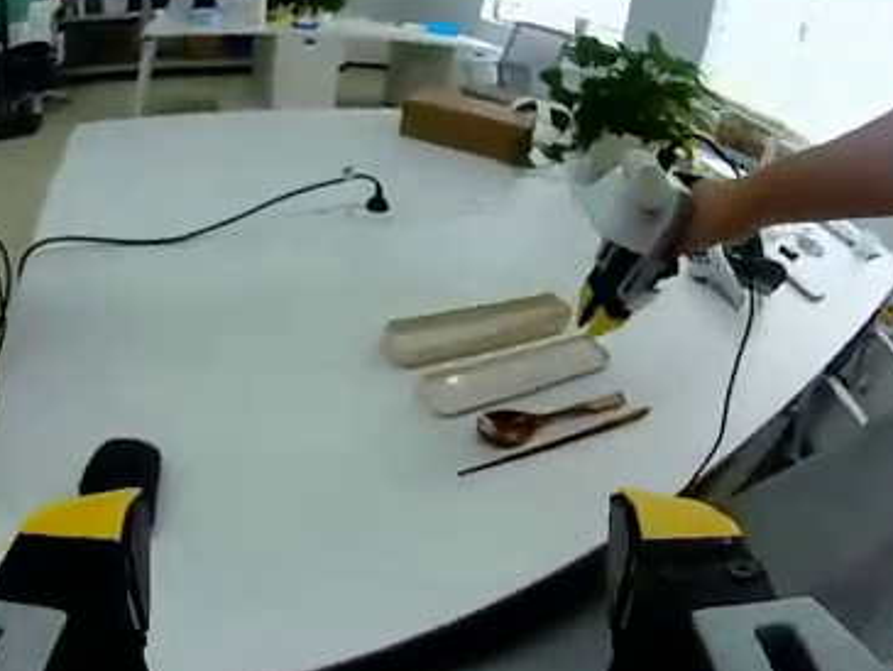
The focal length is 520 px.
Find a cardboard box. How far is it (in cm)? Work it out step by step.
Location: (453, 121)
Opposite edges: (402, 106), (530, 140)
Apparent size = sqrt((530 - 402)^2 + (140 - 106)^2) = 132 px
Physical size: about 30.4 cm
Distance from the camera = focal length * physical size / apparent size = 520 * 30.4 / 132 = 119.8 cm
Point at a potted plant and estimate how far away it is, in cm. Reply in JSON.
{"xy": [627, 96], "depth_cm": 106.5}
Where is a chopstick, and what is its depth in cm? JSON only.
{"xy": [627, 417], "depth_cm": 49.4}
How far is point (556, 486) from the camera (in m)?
0.414
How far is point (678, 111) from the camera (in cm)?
103.2
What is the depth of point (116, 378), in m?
0.442
